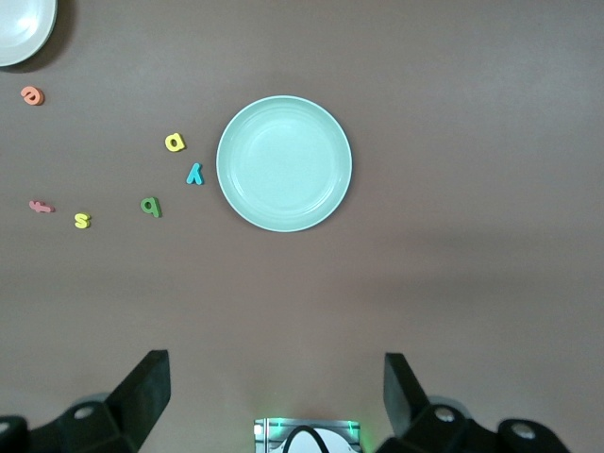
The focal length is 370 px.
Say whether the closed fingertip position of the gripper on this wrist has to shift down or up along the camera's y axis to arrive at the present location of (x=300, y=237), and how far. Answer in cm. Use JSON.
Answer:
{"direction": "up", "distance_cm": 4.5}

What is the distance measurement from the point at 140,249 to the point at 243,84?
1.022 ft

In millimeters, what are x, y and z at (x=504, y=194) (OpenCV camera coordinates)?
(312, -52, 567)

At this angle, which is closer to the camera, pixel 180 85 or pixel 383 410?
pixel 180 85

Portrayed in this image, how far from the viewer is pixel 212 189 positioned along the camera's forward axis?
0.572 metres

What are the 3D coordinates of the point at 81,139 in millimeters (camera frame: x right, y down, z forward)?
(-341, -136, 555)

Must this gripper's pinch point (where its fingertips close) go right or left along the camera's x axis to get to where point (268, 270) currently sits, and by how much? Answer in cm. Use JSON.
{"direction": "left", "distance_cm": 4.8}

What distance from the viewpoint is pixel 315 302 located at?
0.616 m

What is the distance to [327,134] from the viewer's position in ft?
1.772

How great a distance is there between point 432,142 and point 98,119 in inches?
19.89

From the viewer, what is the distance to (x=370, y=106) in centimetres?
53.8

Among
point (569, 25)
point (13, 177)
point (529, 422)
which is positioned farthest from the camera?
point (13, 177)

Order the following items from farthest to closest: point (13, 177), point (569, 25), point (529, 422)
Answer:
point (13, 177)
point (569, 25)
point (529, 422)

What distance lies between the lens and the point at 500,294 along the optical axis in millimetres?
607

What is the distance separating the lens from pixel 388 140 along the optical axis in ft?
1.802

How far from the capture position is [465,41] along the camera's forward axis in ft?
1.687

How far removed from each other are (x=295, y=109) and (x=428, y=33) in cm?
21.6

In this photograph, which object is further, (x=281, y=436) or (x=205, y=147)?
(x=281, y=436)

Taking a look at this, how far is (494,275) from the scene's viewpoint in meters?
0.599

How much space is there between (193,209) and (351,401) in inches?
17.35

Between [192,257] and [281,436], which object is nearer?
[192,257]

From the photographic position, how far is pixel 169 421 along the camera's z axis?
2.231 feet

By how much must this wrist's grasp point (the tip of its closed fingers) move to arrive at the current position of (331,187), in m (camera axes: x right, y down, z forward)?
(0.053, -0.122, 0.397)

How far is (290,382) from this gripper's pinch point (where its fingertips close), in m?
0.537

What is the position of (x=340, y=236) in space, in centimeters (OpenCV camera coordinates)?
(5.7, 1.3, 58.7)

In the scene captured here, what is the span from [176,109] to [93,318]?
0.387m

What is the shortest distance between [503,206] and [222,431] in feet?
2.094
